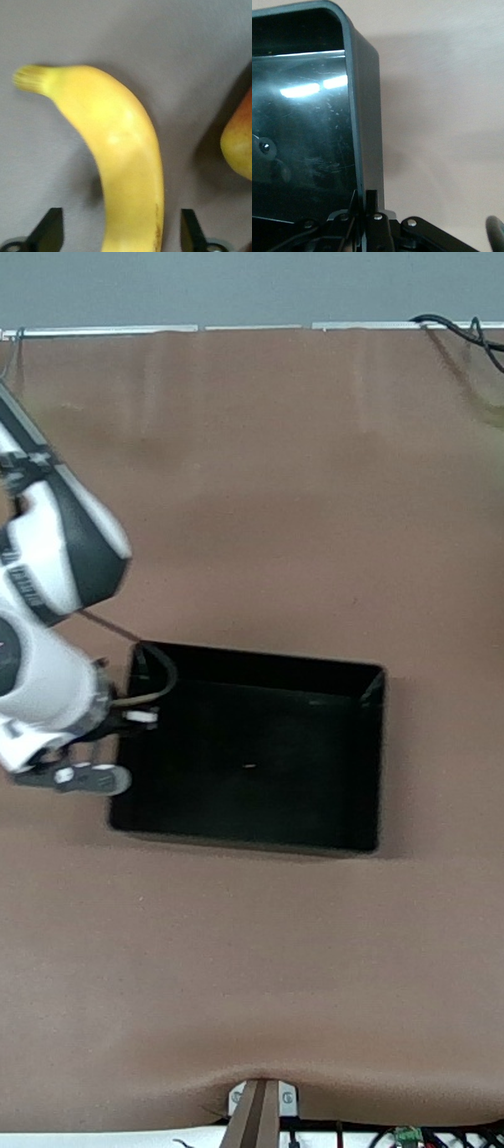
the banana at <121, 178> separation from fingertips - 3.8 cm
